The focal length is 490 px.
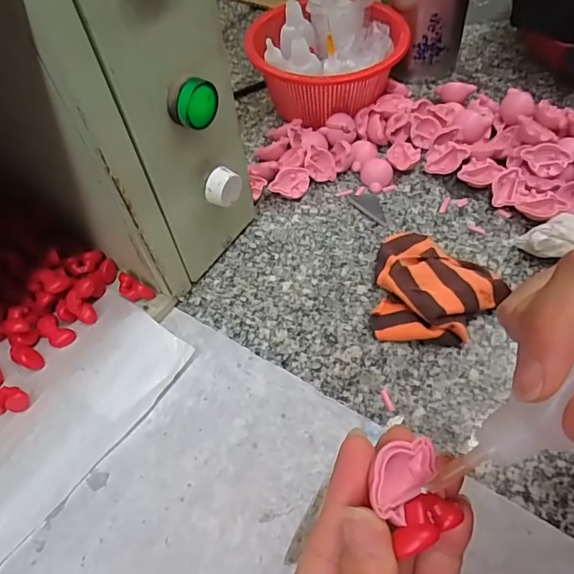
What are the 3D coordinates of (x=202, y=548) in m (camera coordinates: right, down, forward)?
(-0.047, 0.146, 0.273)

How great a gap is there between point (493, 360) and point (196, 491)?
211 mm

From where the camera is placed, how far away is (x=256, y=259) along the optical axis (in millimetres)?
397

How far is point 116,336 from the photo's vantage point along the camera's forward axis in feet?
1.12

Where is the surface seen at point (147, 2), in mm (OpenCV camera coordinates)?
(-67, -138, 236)

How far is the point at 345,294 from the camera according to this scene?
37.1cm

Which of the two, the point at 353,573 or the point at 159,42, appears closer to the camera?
the point at 353,573

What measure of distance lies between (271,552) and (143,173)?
8.97 inches

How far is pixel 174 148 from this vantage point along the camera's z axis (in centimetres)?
30.3

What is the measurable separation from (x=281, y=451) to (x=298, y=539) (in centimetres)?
5.1

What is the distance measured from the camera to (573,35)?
0.45 metres

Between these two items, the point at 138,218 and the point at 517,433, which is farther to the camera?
the point at 138,218

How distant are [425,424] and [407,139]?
0.28 metres

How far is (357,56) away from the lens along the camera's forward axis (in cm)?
46.7

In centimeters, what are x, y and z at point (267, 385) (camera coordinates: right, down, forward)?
(-1.3, 6.7, 33.1)

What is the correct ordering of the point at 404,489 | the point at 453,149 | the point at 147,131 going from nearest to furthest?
the point at 404,489
the point at 147,131
the point at 453,149

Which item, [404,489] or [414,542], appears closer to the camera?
[414,542]

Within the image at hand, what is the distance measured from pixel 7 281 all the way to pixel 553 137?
17.42 inches

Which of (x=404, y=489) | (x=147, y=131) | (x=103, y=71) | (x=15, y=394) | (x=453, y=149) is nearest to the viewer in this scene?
(x=404, y=489)

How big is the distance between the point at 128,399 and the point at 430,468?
215 millimetres

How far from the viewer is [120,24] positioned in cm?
23.0

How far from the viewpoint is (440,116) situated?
0.46 m

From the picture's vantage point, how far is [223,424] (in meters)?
0.32
